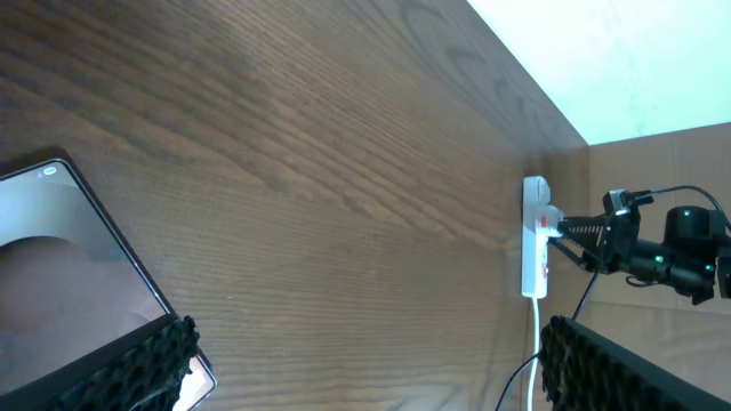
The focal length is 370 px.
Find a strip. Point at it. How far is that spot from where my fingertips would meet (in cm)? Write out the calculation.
Where the fingertips would meet: pixel (364, 337), depth ≈ 9.5 cm
Strip: pixel (535, 235), depth ≈ 61.1 cm
Forward = object depth − fingertip depth = 61.1 − 9.5 = 51.6 cm
Right of the fingertips ≈ 27.6 cm
Down from the fingertips ≈ 1.6 cm
Total distance = √(forward² + right² + down²) = √(51.6² + 27.6² + 1.6²) = 58.5 cm
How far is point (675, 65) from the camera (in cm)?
64.7
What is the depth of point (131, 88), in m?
0.22
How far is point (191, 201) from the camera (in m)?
0.24
